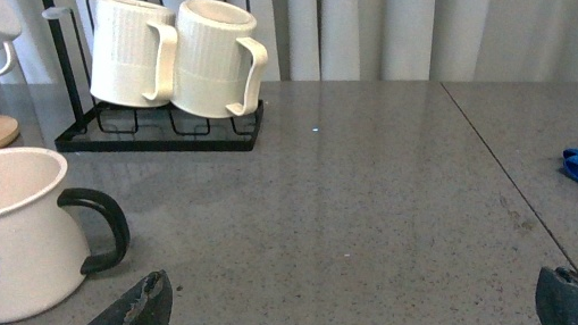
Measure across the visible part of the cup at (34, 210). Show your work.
Real size ~ 11.3 cm
Edge pixels: (34, 148), (34, 314)
Size in pixels = 314 - 148 = 166 px
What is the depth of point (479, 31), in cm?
69.6
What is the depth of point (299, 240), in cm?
36.8
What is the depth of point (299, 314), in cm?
30.0
